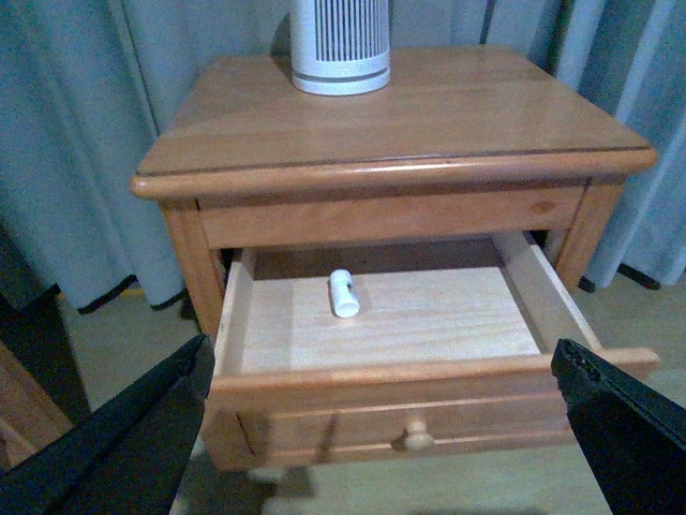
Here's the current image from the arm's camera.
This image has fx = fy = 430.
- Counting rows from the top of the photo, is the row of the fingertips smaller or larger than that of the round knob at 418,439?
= smaller
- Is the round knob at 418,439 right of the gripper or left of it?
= right
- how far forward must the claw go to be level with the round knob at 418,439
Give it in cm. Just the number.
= 16
